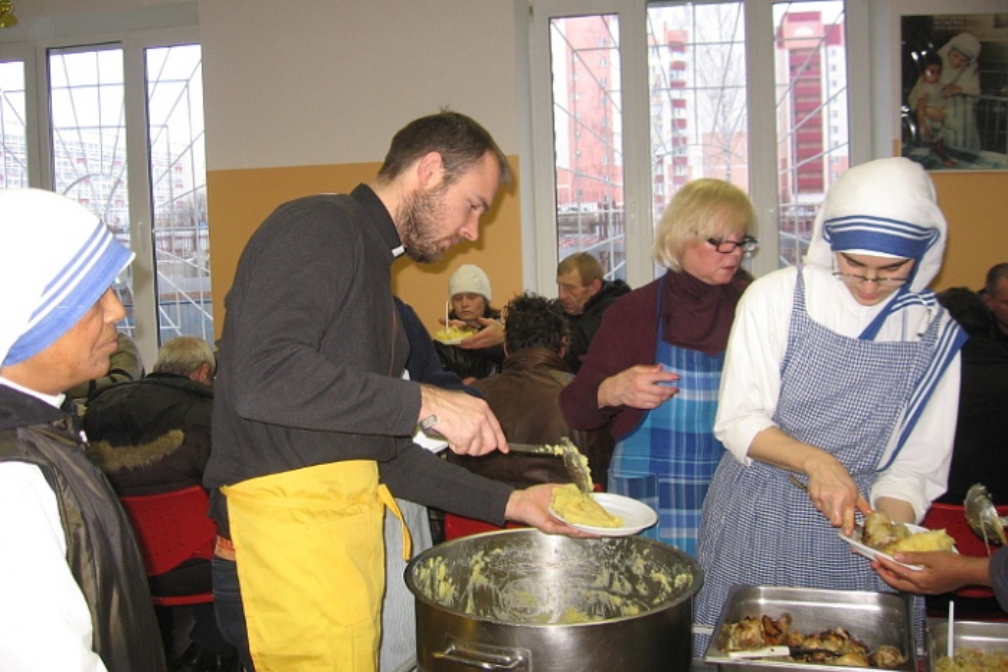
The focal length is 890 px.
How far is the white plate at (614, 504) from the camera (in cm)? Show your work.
Opposite edges: (567, 523), (644, 530)
Actual size ~ 16.7 cm
Size in the image = sqrt((644 - 567)**2 + (530 - 523)**2) = 77 px
Depth = focal length * actual size / size in the image = 890 * 16.7 / 77 = 193.0 cm
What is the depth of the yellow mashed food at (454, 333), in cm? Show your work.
Opposite edges: (434, 334), (474, 333)
Actual size ~ 20.9 cm
Size in the image = sqrt((474 - 434)**2 + (334 - 333)**2) = 40 px
Depth = focal length * actual size / size in the image = 890 * 20.9 / 40 = 465.0 cm
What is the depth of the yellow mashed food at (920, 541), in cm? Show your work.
Opposite edges: (893, 546), (954, 545)
Actual size ~ 11.4 cm
Size in the image = sqrt((954 - 893)**2 + (546 - 545)**2) = 61 px
Depth = focal length * actual size / size in the image = 890 * 11.4 / 61 = 166.3 cm
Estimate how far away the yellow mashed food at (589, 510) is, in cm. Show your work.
Opposite edges: (552, 490), (621, 526)
Actual size ~ 15.9 cm
Size in the image = sqrt((621 - 552)**2 + (526 - 490)**2) = 78 px
Depth = focal length * actual size / size in the image = 890 * 15.9 / 78 = 181.4 cm
